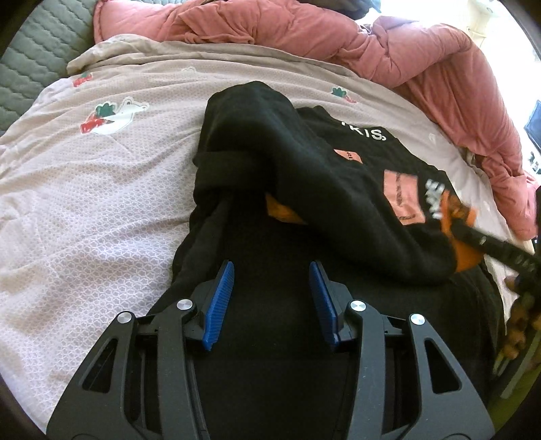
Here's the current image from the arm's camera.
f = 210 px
The distance from the camera to the black sweatshirt at (x=338, y=189) is 118mm.
In camera coordinates, the surface at (x=269, y=247) has a depth of 129mm.
Measured from the camera, the surface at (x=240, y=245) is 125mm away.
From the viewpoint of this photo, the surface at (x=310, y=391) is 72mm away.
Seen from the camera, the bed sheet at (x=101, y=202) lies at a depth of 124mm.
The camera sees the surface at (x=163, y=59) at a depth of 317mm.
Between the surface at (x=407, y=138) and the surface at (x=260, y=287), the one that lies farther from the camera is the surface at (x=407, y=138).
A string stretched from the bed sheet at (x=101, y=202) to the black sweatshirt at (x=338, y=189) would measure 172mm.
